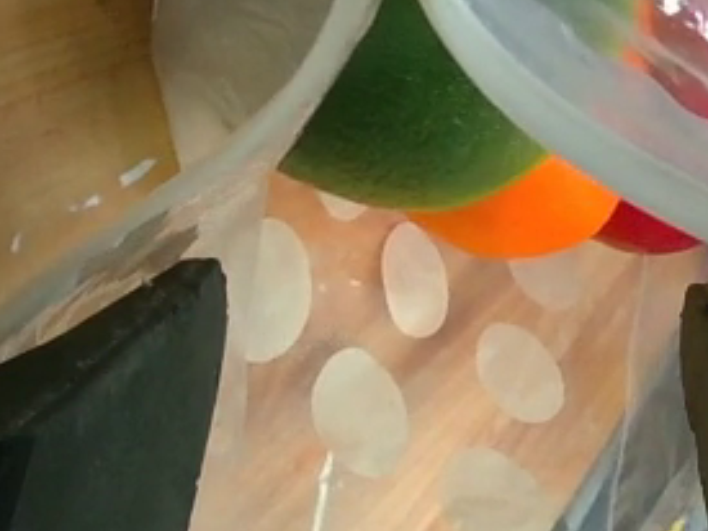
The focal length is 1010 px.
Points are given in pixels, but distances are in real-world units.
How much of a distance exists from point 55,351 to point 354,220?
13.5 cm

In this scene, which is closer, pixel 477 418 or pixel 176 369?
pixel 176 369

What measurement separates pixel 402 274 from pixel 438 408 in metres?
0.051

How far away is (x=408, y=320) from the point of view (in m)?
0.271

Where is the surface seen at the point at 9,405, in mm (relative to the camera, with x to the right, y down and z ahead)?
(-31, 12, 95)

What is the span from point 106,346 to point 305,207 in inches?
4.47

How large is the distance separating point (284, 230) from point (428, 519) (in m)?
0.122

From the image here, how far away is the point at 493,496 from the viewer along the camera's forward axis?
34.2cm

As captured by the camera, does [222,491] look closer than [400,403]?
Yes

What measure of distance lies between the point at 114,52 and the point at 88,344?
7.2 cm

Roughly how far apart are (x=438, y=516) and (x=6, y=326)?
0.591 feet

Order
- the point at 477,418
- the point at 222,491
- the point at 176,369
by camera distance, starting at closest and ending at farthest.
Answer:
the point at 176,369 < the point at 222,491 < the point at 477,418

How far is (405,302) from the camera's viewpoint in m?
0.268

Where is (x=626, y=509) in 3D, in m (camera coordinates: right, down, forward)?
(0.129, 0.114, 0.476)

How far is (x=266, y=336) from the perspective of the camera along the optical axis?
8.60 inches

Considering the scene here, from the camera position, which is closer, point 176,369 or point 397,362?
point 176,369

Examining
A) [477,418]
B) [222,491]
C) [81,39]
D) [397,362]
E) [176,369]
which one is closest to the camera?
[176,369]

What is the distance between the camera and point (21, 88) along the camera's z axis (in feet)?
0.510

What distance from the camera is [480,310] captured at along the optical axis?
0.308 meters

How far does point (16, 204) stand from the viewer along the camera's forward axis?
0.159 m

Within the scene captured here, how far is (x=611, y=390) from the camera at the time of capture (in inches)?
17.31

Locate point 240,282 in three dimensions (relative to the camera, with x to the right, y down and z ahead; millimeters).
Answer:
(-22, 3, 207)

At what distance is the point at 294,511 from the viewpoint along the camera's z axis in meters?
0.239
